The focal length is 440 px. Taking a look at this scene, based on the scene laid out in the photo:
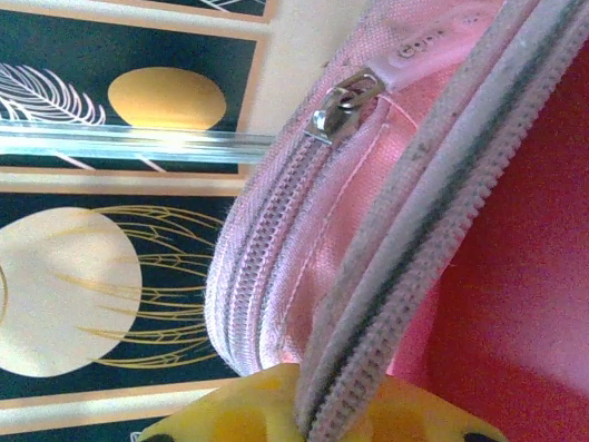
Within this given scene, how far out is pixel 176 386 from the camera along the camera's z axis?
25.23 inches

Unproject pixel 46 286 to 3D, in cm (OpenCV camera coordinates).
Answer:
(-36.7, 9.7, 65.2)

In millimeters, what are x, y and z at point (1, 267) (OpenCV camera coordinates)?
(-428, 68, 646)

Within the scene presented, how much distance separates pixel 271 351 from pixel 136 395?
603 millimetres

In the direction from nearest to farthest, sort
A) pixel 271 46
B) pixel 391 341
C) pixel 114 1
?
pixel 391 341 < pixel 114 1 < pixel 271 46

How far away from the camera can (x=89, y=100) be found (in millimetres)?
681

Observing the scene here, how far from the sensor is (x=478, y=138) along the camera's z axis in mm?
67

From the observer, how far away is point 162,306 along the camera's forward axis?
681 millimetres

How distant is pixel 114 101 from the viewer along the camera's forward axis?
2.260 ft

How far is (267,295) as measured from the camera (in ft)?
0.344

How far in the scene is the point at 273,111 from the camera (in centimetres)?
75.0

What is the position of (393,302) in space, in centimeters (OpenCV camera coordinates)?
(1.5, 1.2, 6.5)

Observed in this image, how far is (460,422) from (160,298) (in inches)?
26.34

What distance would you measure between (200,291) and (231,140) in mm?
276

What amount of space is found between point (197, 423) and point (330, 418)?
20 mm

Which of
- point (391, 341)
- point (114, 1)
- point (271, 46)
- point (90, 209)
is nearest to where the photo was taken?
point (391, 341)

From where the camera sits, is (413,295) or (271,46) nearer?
(413,295)

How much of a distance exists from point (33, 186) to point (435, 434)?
77.9cm

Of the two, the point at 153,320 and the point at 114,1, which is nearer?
the point at 114,1

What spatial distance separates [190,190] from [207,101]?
6.12 inches

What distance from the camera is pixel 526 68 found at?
0.068 metres

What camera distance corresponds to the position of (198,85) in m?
0.678

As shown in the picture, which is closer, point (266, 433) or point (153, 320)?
point (266, 433)
